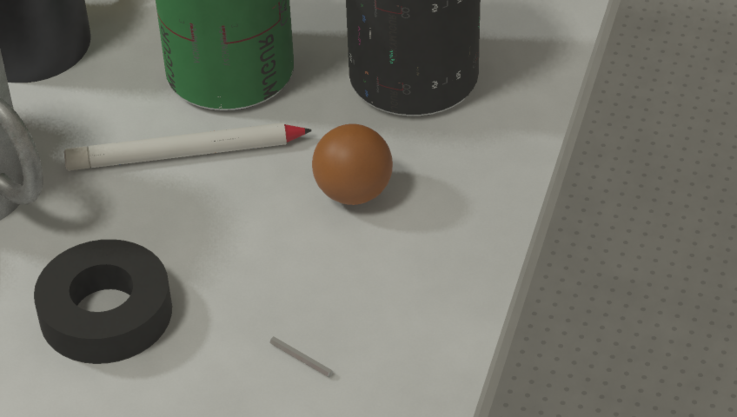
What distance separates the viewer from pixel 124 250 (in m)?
0.924

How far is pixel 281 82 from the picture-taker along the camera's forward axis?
102.6 centimetres

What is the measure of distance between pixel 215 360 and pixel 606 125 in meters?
1.110

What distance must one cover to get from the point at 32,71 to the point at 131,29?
0.229 feet

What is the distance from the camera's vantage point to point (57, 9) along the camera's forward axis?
1.022 meters

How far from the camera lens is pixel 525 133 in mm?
1006

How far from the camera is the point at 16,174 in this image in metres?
0.965

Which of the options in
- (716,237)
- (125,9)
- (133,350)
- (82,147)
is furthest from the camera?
(716,237)

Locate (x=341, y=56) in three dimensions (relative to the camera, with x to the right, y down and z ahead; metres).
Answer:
(-0.016, -0.088, 1.055)

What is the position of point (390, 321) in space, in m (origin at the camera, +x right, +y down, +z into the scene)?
(0.011, 0.057, 0.912)

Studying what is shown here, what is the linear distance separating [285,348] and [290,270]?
56mm

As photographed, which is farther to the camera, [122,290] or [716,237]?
[716,237]

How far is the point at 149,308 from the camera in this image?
896 millimetres

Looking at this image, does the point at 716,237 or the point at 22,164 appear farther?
the point at 716,237

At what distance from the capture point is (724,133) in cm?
193.0

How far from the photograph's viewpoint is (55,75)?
1049 mm

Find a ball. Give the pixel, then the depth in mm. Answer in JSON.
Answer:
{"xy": [352, 164], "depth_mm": 939}

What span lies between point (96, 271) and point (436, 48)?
8.63 inches
